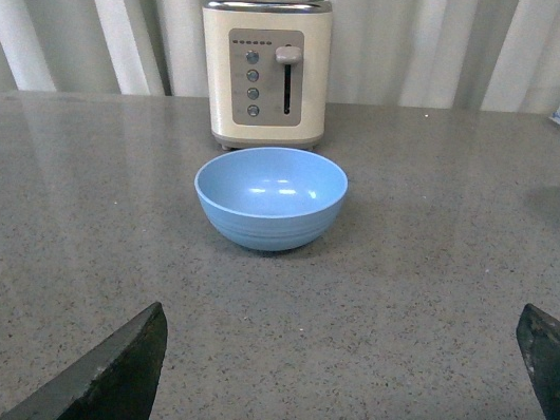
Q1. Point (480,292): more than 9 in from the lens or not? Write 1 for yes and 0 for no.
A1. 1

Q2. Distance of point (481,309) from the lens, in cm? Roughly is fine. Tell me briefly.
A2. The z-distance from the camera to point (481,309) is 32 cm.

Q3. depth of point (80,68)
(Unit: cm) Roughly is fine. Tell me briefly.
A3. From the lens, point (80,68) is about 83 cm away.

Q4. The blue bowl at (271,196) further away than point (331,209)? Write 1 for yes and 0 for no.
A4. 1

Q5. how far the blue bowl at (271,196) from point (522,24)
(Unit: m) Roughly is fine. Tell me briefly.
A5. Going straight from the blue bowl at (271,196) to point (522,24) covers 0.57 m.

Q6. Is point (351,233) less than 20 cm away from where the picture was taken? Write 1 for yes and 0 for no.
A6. 0

